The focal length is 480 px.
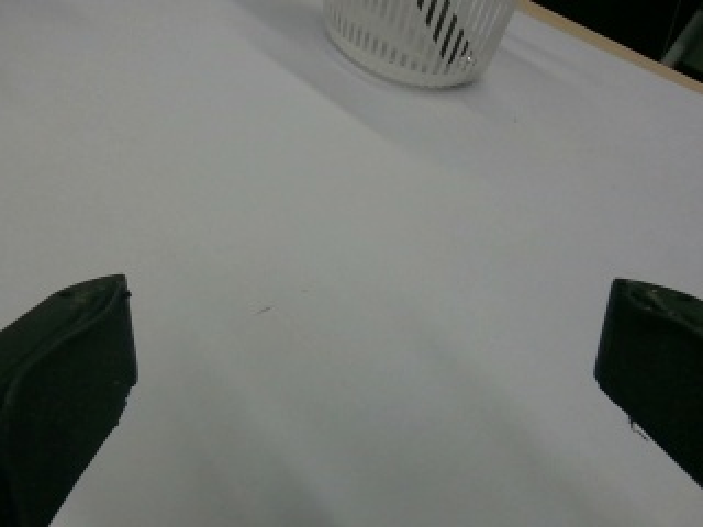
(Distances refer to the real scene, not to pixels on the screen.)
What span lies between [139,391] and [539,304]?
0.17m

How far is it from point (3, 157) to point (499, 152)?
0.26 m

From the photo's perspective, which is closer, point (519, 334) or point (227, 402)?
point (227, 402)

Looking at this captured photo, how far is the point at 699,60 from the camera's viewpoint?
138.9 cm

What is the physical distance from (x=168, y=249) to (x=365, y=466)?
0.12 meters

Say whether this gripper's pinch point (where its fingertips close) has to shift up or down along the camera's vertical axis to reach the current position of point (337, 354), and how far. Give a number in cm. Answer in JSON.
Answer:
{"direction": "down", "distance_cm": 2.8}

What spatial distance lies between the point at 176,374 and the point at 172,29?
25.7 centimetres

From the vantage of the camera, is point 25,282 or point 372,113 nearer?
point 25,282

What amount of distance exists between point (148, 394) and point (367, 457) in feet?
0.25

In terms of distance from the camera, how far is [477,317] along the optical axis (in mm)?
204

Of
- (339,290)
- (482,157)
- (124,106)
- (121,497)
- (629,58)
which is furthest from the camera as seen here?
(629,58)

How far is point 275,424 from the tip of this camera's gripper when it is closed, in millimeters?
72

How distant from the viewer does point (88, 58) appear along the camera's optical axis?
10.96 inches

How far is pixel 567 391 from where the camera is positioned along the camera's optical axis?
189mm

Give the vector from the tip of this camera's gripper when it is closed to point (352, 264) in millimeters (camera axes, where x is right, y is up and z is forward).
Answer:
(-2, 6, 97)

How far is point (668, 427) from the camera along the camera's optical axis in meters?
0.08

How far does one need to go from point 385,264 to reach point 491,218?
2.69 inches

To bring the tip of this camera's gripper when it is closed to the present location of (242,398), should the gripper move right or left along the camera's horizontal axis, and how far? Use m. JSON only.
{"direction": "left", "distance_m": 0.040}

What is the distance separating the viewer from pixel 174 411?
155 mm

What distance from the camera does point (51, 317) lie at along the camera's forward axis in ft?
0.22

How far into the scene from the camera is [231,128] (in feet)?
0.84

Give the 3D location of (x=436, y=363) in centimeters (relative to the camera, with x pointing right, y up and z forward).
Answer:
(3.2, -3.8, 18.6)

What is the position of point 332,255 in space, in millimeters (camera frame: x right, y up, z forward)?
(-9, 3, 212)

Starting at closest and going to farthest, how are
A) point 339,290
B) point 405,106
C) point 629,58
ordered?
point 339,290 < point 405,106 < point 629,58

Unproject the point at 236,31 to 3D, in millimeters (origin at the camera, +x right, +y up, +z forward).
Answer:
(-81, 162, 328)

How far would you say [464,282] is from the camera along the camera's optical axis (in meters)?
0.21

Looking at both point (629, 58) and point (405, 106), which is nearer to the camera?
point (405, 106)
